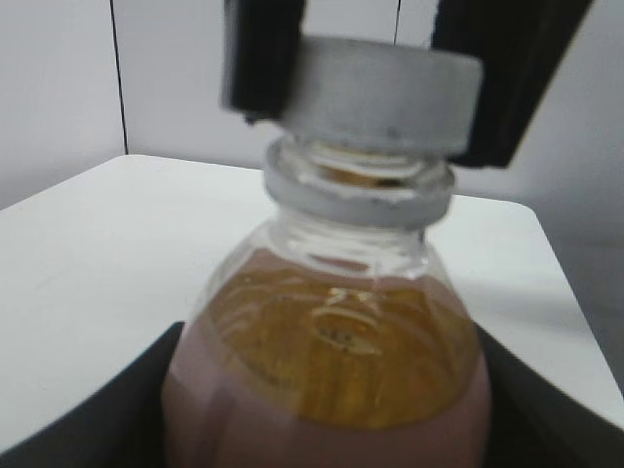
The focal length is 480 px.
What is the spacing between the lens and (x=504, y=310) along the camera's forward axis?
412mm

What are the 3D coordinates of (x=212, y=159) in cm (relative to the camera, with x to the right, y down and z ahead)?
(-15.5, -9.1, 74.5)

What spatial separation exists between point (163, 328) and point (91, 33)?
19.54 inches

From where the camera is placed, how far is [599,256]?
0.659 metres

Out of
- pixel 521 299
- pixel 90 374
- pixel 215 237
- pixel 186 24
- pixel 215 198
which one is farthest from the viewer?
pixel 186 24

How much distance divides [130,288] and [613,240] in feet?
1.995

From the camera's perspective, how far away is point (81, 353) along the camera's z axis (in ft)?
1.103

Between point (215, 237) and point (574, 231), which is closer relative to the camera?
point (215, 237)

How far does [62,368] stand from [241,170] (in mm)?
422

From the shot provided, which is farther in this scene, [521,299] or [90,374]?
[521,299]

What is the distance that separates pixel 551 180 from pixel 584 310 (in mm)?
196

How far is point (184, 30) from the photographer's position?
0.682 meters

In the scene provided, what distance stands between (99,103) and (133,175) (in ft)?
0.452

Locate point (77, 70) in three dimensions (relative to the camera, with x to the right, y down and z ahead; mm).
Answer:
(-321, -201, 663)

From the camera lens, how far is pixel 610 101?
0.591 metres

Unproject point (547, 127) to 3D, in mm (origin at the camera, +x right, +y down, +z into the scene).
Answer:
(300, -115, 616)

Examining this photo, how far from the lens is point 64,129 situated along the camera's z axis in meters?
0.661

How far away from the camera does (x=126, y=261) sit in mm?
453

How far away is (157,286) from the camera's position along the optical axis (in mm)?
419

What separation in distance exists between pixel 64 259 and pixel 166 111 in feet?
1.142

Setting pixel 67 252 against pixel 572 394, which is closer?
pixel 572 394

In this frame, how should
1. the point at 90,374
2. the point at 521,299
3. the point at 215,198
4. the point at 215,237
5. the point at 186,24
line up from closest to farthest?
the point at 90,374
the point at 521,299
the point at 215,237
the point at 215,198
the point at 186,24

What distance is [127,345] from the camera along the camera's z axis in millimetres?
346
